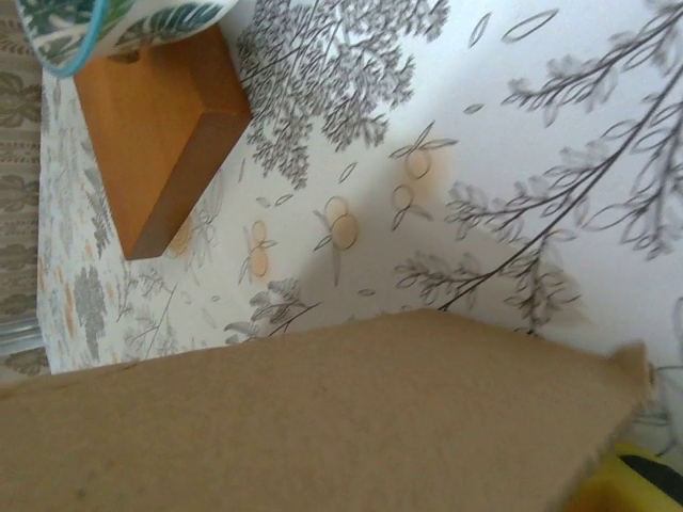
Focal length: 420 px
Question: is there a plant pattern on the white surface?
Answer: yes, it's printed with branches, leaves and little round fruits.

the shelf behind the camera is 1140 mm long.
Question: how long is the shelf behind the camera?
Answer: the shelf is 1140 mm long.

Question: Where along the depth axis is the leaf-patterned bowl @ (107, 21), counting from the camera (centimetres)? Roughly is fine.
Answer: 8

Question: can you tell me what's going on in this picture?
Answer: a piece of brown cardboard sits in front of a white surface printed with plants, with a wooden block and part of a leaf-patterned dish near the top left and something yellow and black at the bottom right.

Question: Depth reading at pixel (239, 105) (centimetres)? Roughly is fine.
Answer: 14

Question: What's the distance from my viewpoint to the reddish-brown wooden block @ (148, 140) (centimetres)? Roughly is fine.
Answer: 16

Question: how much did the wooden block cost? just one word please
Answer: unknown

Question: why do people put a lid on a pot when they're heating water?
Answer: a lid keeps the heat and steam in, so the water boils faster.

